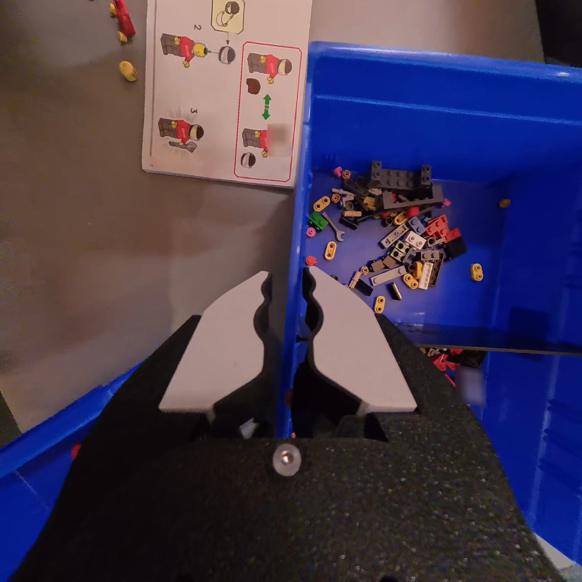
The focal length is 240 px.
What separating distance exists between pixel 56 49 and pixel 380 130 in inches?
10.20

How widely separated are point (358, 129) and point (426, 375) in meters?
0.157

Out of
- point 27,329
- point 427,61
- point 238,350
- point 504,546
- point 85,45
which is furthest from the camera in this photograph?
point 27,329

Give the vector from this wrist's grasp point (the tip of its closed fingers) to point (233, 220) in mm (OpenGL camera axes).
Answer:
(-49, 52, -70)

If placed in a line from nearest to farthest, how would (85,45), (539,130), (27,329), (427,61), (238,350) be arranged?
(238,350), (427,61), (539,130), (85,45), (27,329)

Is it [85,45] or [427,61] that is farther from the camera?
[85,45]

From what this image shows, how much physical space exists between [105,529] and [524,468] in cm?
28.4

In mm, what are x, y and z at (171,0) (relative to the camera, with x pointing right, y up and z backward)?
(-93, 226, -190)

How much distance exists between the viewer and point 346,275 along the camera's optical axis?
0.724 feet

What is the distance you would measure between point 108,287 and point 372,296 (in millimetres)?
236

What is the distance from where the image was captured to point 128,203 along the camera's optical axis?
20.8 cm

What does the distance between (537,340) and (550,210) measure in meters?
0.100

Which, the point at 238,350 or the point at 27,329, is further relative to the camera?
the point at 27,329

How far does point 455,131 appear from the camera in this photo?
15.6 cm

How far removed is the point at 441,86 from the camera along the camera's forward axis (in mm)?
124

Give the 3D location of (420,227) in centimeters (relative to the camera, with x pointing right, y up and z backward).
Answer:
(11.0, 5.4, -20.8)

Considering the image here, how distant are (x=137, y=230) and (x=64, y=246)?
0.208 ft

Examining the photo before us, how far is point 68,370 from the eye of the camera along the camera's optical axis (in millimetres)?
221

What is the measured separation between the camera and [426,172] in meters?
0.193

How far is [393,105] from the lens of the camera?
0.453ft

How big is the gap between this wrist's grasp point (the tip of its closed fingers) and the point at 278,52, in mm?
192

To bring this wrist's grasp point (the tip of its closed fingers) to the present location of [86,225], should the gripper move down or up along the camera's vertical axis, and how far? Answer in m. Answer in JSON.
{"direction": "up", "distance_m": 0.046}

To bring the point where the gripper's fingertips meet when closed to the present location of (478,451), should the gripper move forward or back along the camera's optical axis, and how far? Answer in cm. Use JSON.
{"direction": "back", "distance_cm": 9.0}

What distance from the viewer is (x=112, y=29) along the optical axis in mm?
192

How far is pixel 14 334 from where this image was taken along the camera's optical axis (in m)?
0.215

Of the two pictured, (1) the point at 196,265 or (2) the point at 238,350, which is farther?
(1) the point at 196,265

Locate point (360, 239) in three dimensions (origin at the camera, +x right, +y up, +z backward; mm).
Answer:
(62, 46, -218)
